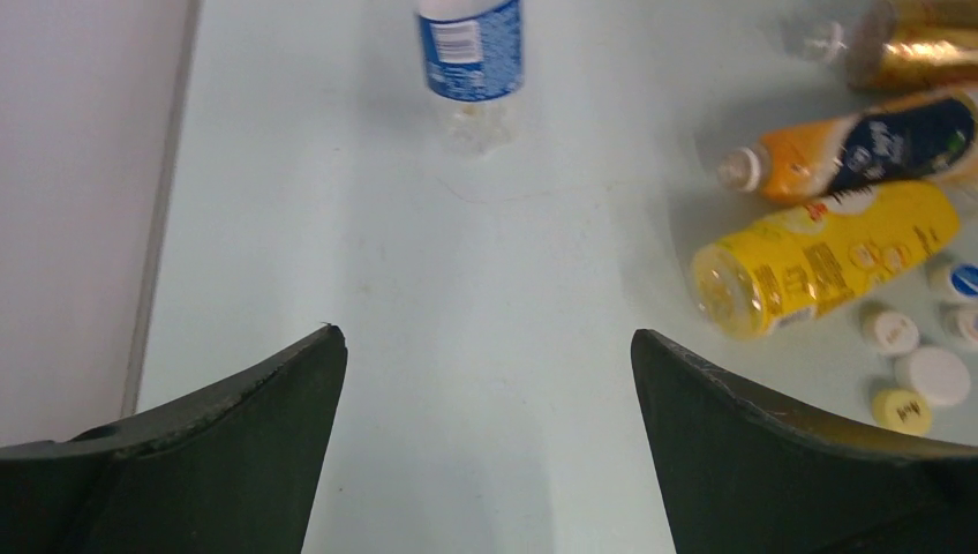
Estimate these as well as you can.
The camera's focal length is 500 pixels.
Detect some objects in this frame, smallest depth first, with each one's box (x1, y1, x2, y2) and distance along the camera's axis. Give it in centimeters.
1. yellow bottle: [691, 181, 978, 339]; 30.8 cm
2. clear bottle blue label: [419, 0, 524, 102]; 31.2 cm
3. yellow bottle cap: [872, 389, 933, 436]; 32.3 cm
4. white bottle cap: [895, 346, 971, 406]; 32.9 cm
5. orange juice bottle: [717, 85, 978, 204]; 33.6 cm
6. clear bottle blue label: [829, 97, 976, 192]; 33.6 cm
7. white bottle cap: [863, 309, 920, 355]; 33.9 cm
8. white bottle cap: [717, 147, 762, 193]; 34.9 cm
9. brown bottle: [806, 0, 978, 90]; 36.3 cm

